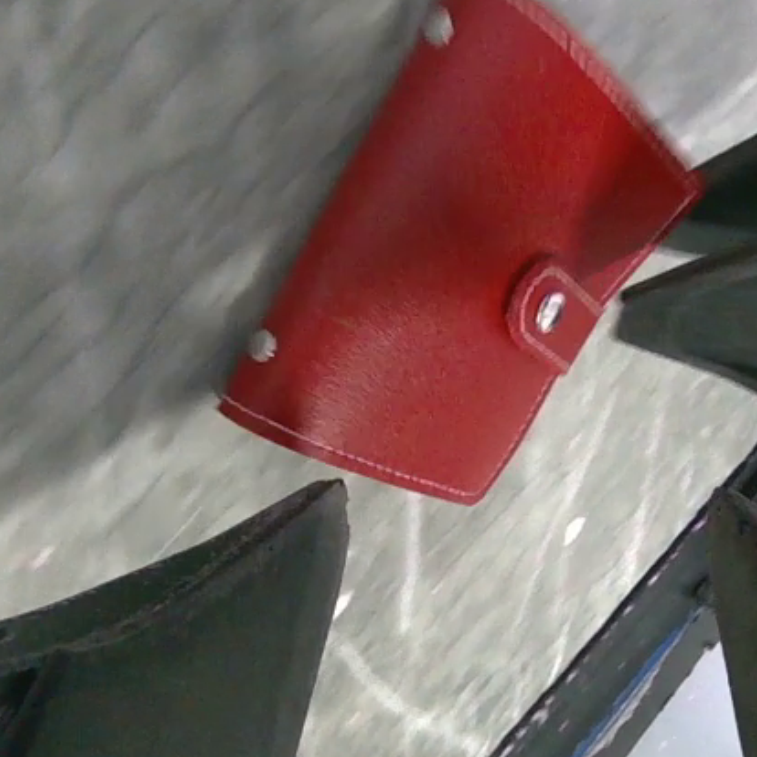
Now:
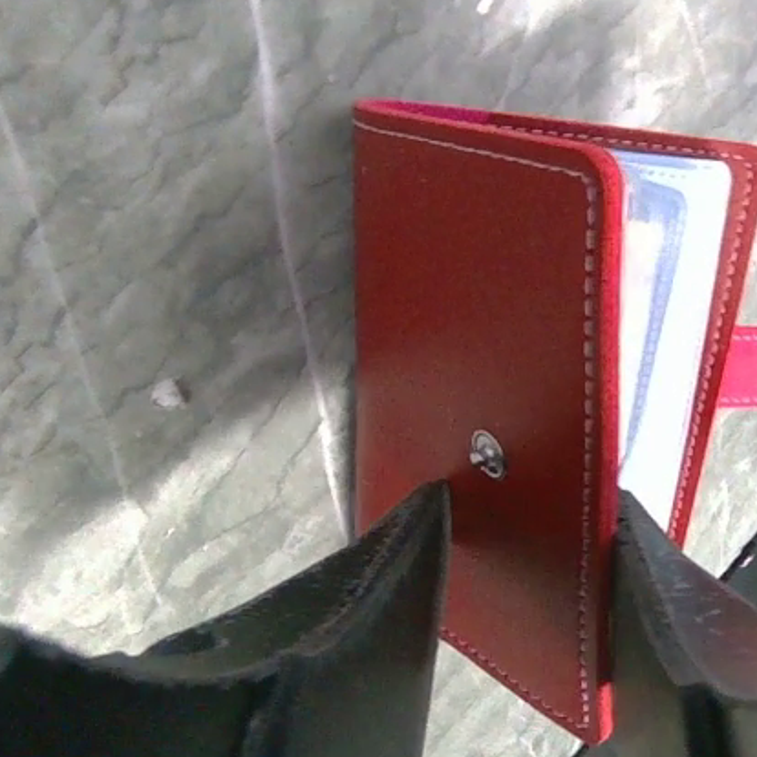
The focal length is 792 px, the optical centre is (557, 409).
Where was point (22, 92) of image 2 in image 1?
[257, 3]
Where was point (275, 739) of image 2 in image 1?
on the gripper
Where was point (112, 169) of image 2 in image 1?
[304, 76]
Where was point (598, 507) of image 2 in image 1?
moved
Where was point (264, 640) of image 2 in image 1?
on the gripper
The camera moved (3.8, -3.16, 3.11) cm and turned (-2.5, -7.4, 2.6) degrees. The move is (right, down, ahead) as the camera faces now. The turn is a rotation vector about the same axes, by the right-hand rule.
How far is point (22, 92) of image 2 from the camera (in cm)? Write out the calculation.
Match in image 1: (257, 3)
Lens distortion: too large to triangulate
Depth by eye ~ 11.2 cm
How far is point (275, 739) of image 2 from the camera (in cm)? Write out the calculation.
Match in image 1: it moves with the camera, so can't triangulate
Depth by eye ~ 6.0 cm
